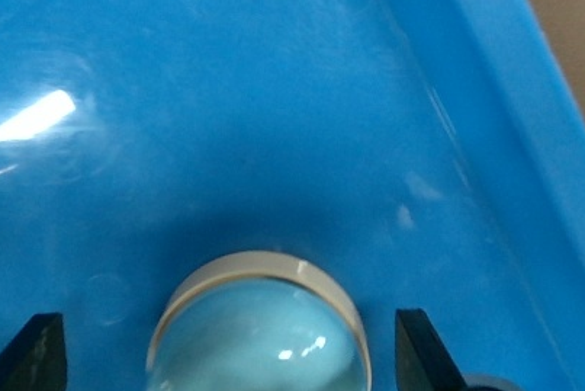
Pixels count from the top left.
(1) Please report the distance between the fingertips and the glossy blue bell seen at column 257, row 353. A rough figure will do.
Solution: Approximately 3 cm
